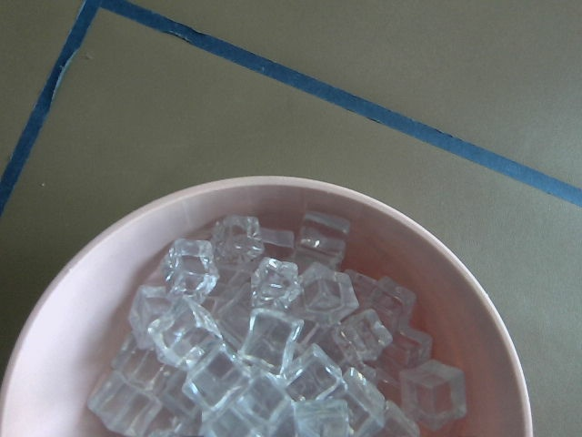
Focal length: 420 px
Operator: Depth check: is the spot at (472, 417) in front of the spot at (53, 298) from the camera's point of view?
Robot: no
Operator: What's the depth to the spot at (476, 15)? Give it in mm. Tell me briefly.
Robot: 268 mm from the camera.
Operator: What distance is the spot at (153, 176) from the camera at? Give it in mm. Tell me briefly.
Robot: Roughly 260 mm from the viewpoint.
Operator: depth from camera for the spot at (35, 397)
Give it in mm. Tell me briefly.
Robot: Close to 170 mm.
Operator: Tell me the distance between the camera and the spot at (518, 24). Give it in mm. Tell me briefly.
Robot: The depth is 268 mm.
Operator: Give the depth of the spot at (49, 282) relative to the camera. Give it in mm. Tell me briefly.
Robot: Maybe 256 mm.
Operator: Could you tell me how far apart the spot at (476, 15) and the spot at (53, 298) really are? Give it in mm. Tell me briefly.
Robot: That's roughly 284 mm.
